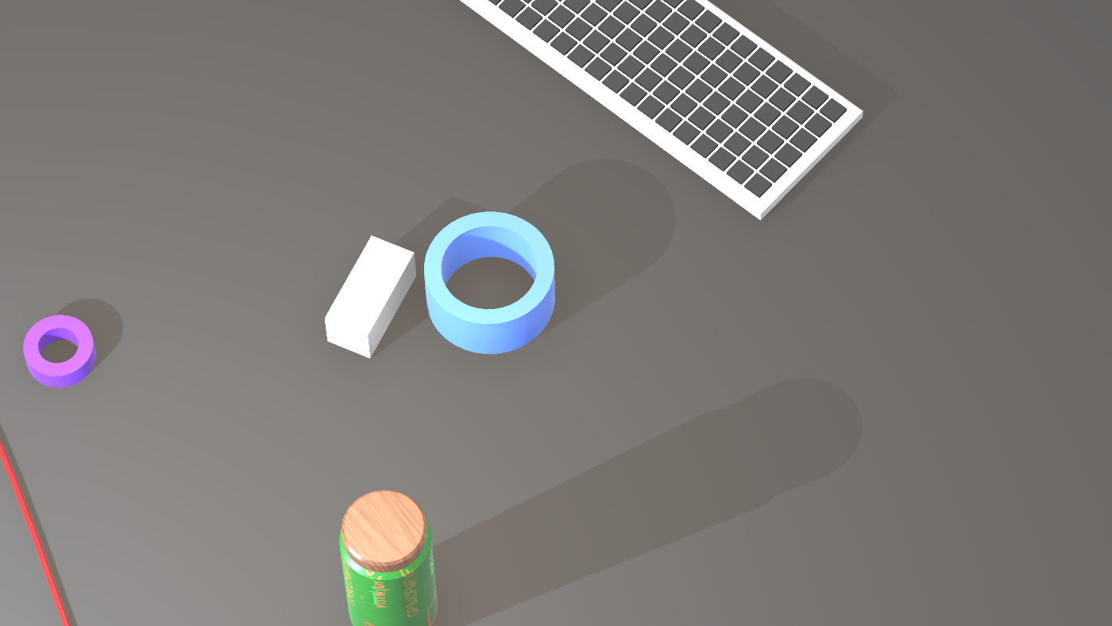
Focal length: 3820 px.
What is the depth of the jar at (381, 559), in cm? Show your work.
True size: about 6.6 cm
Edge pixels: (342, 563), (432, 555)
Size in the image = sqrt((432 - 342)^2 + (563 - 555)^2) = 90 px
Distance from the camera = focal length * true size / size in the image = 3820 * 6.6 / 90 = 280.1 cm
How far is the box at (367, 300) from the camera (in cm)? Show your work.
True size: about 9.1 cm
Edge pixels: (342, 346), (398, 246)
Size in the image = sqrt((398 - 342)^2 + (346 - 246)^2) = 115 px
Distance from the camera = focal length * true size / size in the image = 3820 * 9.1 / 115 = 302.3 cm
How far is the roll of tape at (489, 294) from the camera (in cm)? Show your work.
True size: about 11.2 cm
Edge pixels: (487, 212), (491, 353)
Size in the image = sqrt((491 - 487)^2 + (353 - 212)^2) = 141 px
Distance from the camera = focal length * true size / size in the image = 3820 * 11.2 / 141 = 303.4 cm
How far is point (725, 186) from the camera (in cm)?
308.4
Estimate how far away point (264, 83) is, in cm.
315.3
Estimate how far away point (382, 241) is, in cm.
303.2
